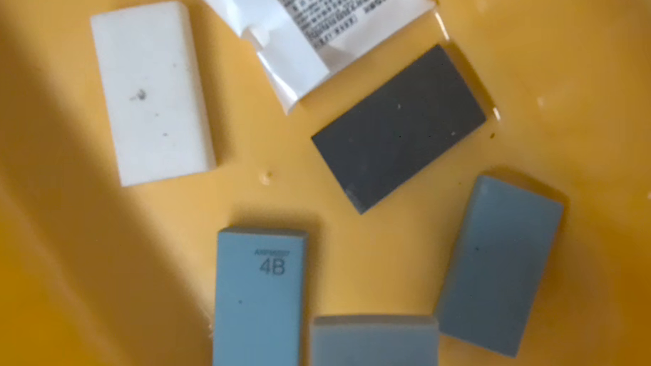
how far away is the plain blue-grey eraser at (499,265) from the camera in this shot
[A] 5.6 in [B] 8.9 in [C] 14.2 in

[A] 5.6 in

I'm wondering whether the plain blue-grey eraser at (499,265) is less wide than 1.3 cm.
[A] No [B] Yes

[A] No

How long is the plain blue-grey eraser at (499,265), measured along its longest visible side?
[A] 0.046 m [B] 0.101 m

[A] 0.046 m

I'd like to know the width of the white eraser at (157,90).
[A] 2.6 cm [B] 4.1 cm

[A] 2.6 cm

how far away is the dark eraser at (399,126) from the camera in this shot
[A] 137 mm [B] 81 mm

[A] 137 mm

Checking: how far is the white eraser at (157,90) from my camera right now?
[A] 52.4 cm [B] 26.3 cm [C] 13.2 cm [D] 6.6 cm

[C] 13.2 cm

